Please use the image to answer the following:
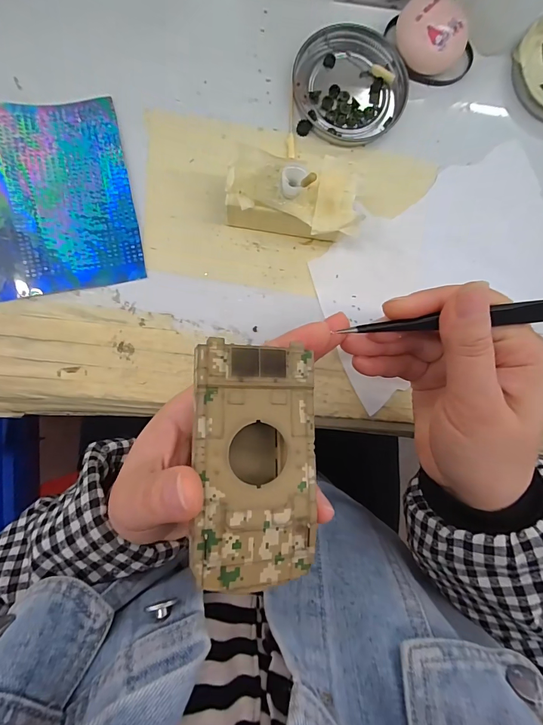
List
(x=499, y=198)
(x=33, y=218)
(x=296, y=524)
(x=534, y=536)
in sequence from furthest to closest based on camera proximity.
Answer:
1. (x=499, y=198)
2. (x=33, y=218)
3. (x=534, y=536)
4. (x=296, y=524)

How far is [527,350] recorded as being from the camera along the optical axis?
17.1cm

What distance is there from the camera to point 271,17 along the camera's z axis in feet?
0.834

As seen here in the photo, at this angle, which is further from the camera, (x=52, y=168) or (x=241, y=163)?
(x=52, y=168)

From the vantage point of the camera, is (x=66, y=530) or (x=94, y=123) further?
(x=94, y=123)

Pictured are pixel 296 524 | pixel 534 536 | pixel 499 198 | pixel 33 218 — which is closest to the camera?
pixel 296 524

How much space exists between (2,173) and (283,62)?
204 mm

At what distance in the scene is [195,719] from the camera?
0.505ft

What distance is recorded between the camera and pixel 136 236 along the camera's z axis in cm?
24.5

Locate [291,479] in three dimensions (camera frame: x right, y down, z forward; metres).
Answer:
(0.008, 0.048, 0.151)

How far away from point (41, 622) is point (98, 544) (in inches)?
1.43

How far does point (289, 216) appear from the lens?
22.3 cm

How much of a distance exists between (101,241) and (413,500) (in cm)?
26.3

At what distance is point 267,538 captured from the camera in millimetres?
145

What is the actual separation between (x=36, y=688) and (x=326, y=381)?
0.207 m

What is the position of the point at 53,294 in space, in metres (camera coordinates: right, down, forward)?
(-0.143, -0.044, 0.240)

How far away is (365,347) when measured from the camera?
0.624 ft

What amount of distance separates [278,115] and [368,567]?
305 millimetres

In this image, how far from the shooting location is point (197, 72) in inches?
9.89

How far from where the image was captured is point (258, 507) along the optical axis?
145 mm

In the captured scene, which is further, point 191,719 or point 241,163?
point 241,163

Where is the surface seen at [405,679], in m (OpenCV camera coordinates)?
(0.061, 0.145, 0.167)

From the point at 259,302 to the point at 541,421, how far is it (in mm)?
171
